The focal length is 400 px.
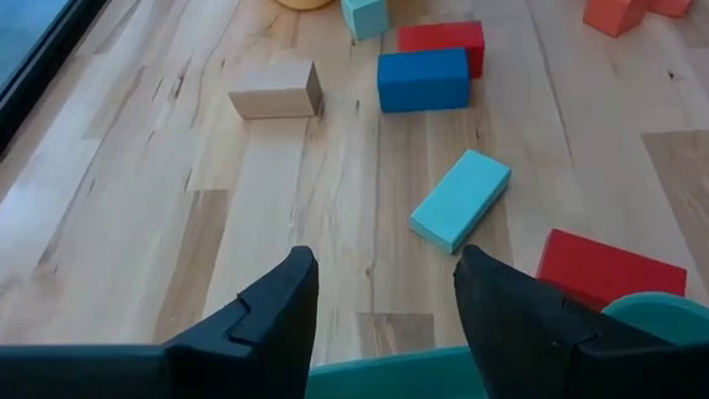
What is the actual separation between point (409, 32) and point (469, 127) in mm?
83

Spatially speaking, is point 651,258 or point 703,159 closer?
point 651,258

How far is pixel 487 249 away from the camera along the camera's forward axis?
0.736 feet

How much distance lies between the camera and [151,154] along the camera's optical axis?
1.008 feet

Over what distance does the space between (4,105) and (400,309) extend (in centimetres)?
38.3

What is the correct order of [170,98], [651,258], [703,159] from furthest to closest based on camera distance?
[170,98]
[703,159]
[651,258]

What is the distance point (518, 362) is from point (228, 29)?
1.297 ft

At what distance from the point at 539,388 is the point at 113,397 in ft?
0.207

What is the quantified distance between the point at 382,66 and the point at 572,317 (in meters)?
0.238

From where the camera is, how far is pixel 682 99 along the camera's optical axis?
0.258 metres

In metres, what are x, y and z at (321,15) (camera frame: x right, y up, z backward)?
(-0.031, 0.171, -0.370)

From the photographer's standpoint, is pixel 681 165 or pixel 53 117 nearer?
pixel 681 165

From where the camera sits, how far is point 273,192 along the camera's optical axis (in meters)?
0.269

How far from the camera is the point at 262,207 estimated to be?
264 mm

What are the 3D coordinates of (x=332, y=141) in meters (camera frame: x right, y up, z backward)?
(-0.016, 0.041, -0.285)

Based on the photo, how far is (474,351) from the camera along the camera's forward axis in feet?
0.308

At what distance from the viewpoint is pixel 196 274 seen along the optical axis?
9.62 inches

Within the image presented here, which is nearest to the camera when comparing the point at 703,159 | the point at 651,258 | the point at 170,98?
the point at 651,258

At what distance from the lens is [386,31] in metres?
0.343

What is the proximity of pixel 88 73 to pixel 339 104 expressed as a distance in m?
0.261

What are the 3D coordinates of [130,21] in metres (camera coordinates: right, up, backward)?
(-0.239, 0.190, -0.420)

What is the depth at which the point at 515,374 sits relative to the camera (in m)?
0.076

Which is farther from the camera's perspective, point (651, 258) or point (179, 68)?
point (179, 68)
